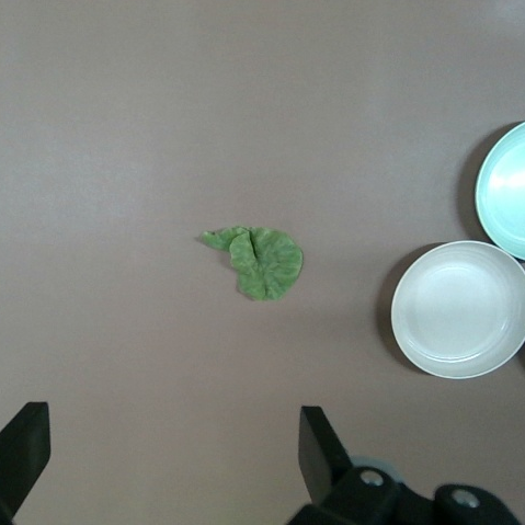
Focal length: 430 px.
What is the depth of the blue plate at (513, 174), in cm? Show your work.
Physical size ~ 16.8 cm
Edge pixels: (512, 129), (512, 254)
Size in pixels = 254 - 129 = 125 px
Depth = focal length * physical size / size in pixels = 430 * 16.8 / 125 = 57.8 cm
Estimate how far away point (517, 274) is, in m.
0.581
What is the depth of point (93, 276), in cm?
63.1
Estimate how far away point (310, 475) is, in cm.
13.5
